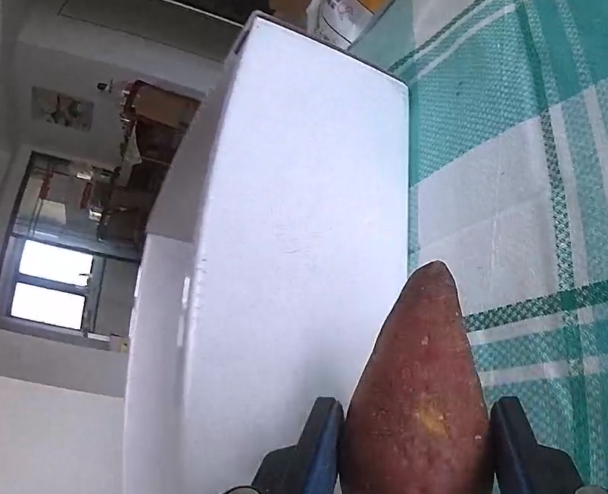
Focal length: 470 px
Taking depth into account, point (419, 338) and point (296, 35) are eighteen centimetres apart.
Taking depth into account, point (384, 284) and point (224, 419) are nine centimetres apart.
Taking depth into account, point (90, 372) and point (142, 485) are two hundred eighty-eight centimetres apart.
The camera's distance to point (90, 372) is greater than its distance to point (224, 419) by two hundred seventy-one centimetres.
The depth at point (419, 338) is eleven centimetres.
In the comparison between point (142, 485) and point (296, 35), the closer to the camera is point (296, 35).
Point (85, 219) appears at a camera distance of five hundred five centimetres.
From where the picture was taken, point (384, 284) is about twenty-one centimetres away.
